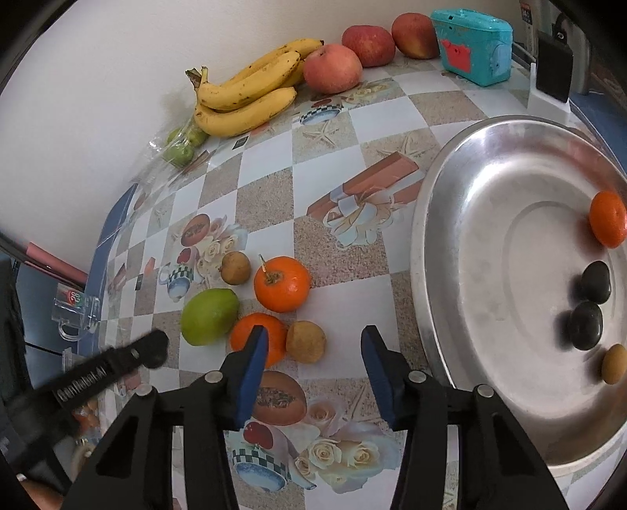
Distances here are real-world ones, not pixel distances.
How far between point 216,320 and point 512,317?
0.640 ft

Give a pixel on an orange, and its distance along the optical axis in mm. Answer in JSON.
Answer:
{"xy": [277, 338], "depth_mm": 141}

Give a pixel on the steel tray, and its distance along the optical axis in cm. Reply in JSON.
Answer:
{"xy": [490, 188], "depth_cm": 12.6}

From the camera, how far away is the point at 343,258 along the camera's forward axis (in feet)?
0.532

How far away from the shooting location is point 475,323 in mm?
110

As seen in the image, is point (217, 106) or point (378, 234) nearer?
point (378, 234)

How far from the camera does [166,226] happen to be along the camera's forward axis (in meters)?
0.291

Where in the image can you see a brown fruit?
(614,364)

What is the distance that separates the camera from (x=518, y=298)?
0.339ft

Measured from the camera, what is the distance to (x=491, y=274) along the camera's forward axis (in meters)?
0.115

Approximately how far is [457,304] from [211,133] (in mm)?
363

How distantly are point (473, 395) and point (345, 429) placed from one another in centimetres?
9.1

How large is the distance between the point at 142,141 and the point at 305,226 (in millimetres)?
512

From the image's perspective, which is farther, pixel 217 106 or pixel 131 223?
pixel 131 223

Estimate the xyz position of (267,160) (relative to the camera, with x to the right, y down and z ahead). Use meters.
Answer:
(-0.047, -0.116, 0.233)

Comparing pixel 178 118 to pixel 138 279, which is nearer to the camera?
pixel 138 279

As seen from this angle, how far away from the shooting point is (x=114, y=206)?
543 mm

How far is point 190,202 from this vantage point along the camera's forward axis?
0.278 m

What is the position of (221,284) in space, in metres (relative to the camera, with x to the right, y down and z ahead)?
(-0.082, 0.013, 0.206)

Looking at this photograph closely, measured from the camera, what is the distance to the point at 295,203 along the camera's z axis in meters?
0.197
